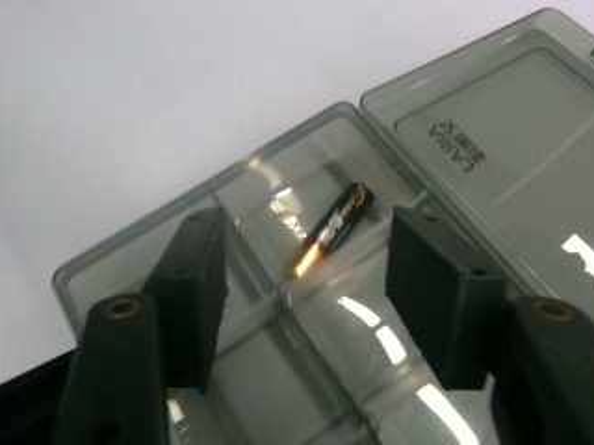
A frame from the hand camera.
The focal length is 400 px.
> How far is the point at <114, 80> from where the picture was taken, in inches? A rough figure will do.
Somewhere near 8 in.
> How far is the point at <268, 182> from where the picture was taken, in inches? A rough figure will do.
Somewhere near 7 in.
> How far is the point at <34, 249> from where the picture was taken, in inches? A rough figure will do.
Somewhere near 7 in.
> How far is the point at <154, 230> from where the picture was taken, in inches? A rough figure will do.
Somewhere near 6 in.
